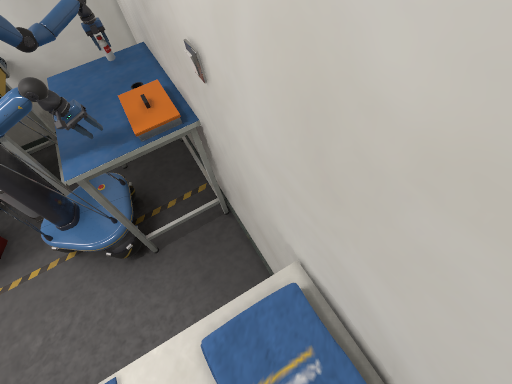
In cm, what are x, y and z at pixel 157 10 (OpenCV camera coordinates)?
(-31.5, -58.1, 87.2)

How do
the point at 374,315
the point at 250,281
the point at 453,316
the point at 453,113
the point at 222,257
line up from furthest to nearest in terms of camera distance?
the point at 222,257, the point at 250,281, the point at 374,315, the point at 453,316, the point at 453,113

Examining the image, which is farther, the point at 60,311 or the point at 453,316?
the point at 60,311

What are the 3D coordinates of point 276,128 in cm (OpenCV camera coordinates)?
(3.5, -10.8, 46.3)

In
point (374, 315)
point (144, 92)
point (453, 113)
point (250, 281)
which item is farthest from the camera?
point (250, 281)

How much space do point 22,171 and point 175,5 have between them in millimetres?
1186

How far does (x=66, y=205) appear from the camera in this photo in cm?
155.8

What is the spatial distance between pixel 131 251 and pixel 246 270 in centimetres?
70.1

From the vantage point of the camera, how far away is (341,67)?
0.830 ft

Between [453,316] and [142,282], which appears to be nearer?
[453,316]

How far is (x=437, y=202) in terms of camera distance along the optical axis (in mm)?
229

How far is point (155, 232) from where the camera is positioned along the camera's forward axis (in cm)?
161.6

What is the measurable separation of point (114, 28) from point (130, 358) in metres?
2.291

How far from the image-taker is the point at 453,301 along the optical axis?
27.1cm

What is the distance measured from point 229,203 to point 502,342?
62.15 inches

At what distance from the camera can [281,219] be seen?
2.434ft

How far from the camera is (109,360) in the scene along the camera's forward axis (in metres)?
1.420

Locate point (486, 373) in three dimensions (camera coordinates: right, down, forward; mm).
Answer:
(237, 186, 279)

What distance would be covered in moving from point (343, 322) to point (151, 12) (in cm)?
118.2

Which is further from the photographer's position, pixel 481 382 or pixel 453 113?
pixel 481 382

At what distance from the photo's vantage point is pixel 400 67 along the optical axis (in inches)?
7.82

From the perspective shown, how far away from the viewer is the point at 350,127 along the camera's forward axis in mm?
284

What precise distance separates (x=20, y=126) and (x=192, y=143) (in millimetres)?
1469
